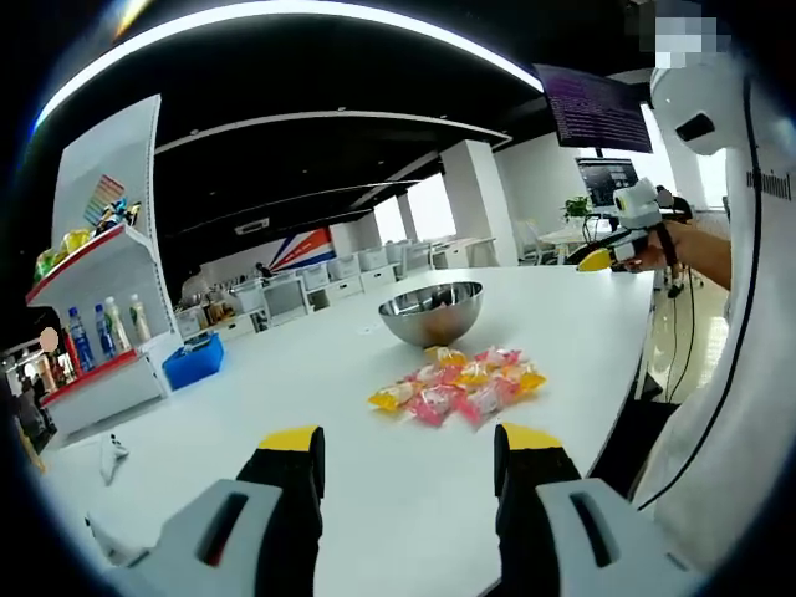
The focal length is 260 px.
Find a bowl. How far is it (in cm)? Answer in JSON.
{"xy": [432, 316], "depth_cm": 39.7}
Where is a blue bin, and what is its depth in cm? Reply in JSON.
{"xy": [200, 361], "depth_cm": 58.9}
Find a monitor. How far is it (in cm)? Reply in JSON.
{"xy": [603, 174], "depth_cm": 76.0}
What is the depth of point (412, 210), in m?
5.713
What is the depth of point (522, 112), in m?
3.178
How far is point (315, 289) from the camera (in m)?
2.435
